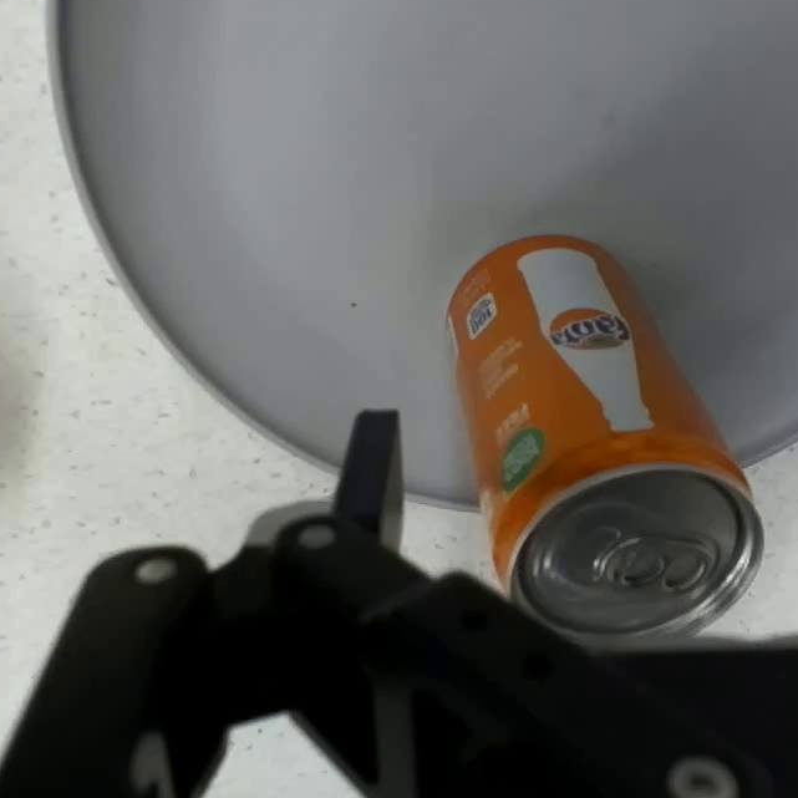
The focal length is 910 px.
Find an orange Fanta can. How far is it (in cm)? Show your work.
Location: (579, 387)
Edges: (472, 466), (707, 415)
Size in the image = sqrt((707 - 472)**2 + (466 - 415)**2) = 240 px
Physical size ~ 5.3 cm
Depth = focal length * physical size / size in the image = 910 * 5.3 / 240 = 20.1 cm
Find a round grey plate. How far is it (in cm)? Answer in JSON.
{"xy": [294, 151], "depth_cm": 24.0}
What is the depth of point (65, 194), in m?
0.239
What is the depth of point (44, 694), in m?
0.086
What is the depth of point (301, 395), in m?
0.270
